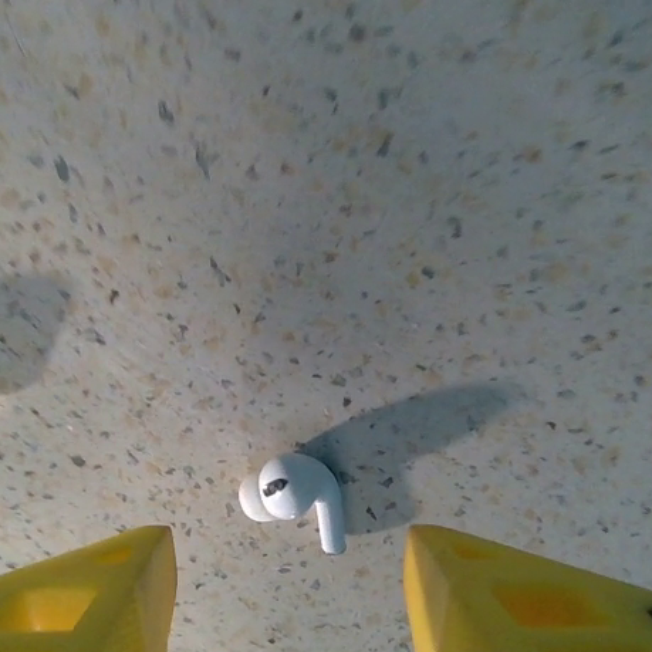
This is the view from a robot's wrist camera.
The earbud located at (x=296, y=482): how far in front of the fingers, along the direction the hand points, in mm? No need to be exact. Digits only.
32
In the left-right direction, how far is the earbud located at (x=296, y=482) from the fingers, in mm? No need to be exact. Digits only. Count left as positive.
-2
